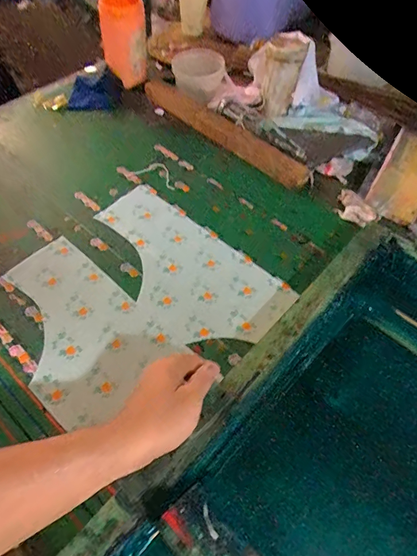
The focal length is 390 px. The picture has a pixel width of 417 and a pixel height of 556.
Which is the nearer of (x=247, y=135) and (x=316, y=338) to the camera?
(x=316, y=338)

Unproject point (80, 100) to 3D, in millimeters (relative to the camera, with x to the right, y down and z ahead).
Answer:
(-293, -403, 887)

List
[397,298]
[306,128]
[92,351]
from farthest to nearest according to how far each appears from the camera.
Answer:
1. [306,128]
2. [397,298]
3. [92,351]

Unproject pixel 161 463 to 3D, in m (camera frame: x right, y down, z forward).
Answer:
(-0.051, 0.201, 0.417)

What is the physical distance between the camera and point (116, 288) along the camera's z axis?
615 mm

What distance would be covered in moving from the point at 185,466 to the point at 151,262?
1.095 feet

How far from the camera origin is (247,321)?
58.6 centimetres

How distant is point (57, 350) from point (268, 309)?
315 mm

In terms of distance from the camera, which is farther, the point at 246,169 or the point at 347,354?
the point at 246,169

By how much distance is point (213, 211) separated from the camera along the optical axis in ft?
2.371

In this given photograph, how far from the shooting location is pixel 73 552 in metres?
0.373

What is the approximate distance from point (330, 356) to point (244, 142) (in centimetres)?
49.8

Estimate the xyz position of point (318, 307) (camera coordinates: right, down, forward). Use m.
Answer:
(0.157, 0.042, 0.562)

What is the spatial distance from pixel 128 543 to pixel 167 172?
2.014 feet

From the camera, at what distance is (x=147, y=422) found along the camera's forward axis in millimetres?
372

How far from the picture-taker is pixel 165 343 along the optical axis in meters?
0.556

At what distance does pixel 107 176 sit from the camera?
1028mm

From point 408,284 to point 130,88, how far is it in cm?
75.4

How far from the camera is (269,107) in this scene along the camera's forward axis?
0.849 metres

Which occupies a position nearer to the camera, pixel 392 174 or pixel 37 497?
pixel 37 497

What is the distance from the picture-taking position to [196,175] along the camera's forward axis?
779mm

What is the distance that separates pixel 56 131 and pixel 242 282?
0.591m

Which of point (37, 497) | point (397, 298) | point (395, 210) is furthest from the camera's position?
point (395, 210)
